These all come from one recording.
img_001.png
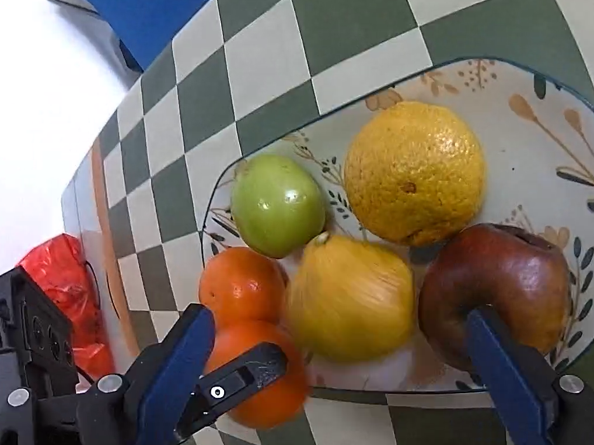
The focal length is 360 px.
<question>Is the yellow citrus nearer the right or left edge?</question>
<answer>right</answer>
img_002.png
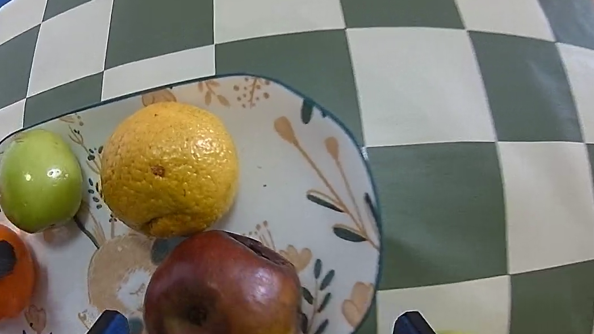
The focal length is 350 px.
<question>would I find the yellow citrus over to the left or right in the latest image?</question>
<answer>left</answer>
